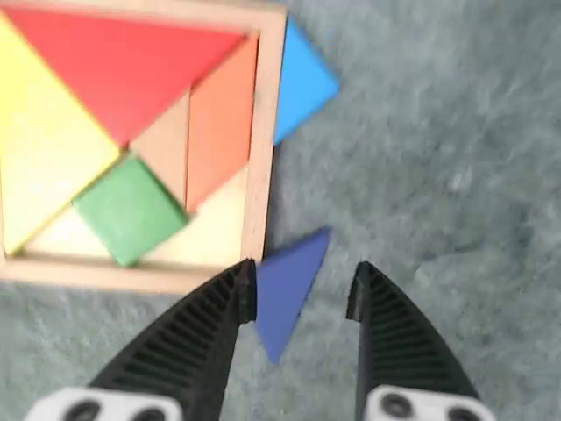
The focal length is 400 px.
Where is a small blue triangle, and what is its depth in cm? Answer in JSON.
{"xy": [308, 85], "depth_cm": 16.2}
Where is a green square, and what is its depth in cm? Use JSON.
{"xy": [127, 208], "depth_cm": 17.2}
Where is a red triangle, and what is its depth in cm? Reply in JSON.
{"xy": [127, 67], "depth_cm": 16.0}
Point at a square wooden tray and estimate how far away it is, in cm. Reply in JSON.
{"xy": [264, 17], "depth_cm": 15.8}
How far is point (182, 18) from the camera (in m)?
0.157
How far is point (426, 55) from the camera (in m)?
0.171
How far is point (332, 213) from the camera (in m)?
0.185
